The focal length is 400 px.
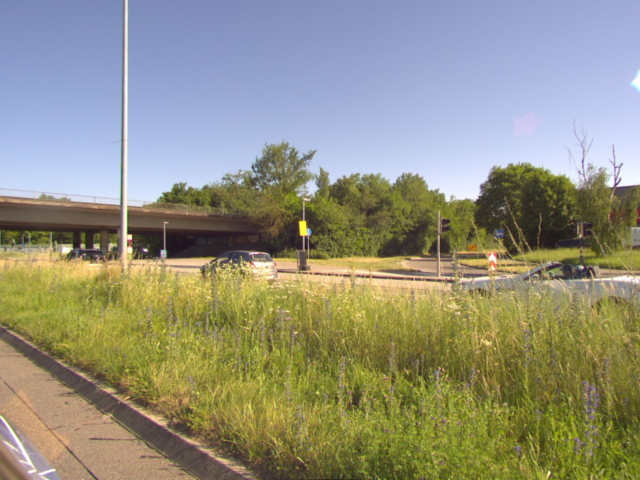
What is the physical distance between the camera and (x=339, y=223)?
180ft

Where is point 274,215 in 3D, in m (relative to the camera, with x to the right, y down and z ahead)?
(-6.61, -3.52, 58.11)

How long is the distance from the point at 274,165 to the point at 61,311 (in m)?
53.4

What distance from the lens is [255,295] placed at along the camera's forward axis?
702 cm

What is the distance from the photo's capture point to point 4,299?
31.2ft

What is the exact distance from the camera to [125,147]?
1023 centimetres

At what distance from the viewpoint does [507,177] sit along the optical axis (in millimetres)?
59772

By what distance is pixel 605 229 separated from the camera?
30229mm

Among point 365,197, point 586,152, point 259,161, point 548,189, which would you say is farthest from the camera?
point 365,197

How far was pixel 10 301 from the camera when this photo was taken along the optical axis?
9226 millimetres

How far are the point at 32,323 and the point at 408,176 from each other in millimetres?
70313

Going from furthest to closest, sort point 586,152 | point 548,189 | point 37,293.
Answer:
point 548,189, point 586,152, point 37,293

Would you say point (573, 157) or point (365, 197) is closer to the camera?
point (573, 157)

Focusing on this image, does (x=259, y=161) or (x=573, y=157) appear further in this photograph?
(x=259, y=161)

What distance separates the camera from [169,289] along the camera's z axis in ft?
28.5

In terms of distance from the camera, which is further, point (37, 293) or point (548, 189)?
point (548, 189)

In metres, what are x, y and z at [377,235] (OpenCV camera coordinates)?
(9.10, -0.78, 62.83)

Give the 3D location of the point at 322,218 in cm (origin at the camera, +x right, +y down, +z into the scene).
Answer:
(37, -281, 5405)

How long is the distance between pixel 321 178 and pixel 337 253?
18.0m

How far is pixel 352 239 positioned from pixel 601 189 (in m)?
32.4

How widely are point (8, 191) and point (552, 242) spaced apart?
62108 millimetres

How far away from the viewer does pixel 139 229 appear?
195 feet

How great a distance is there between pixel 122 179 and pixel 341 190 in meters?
58.9
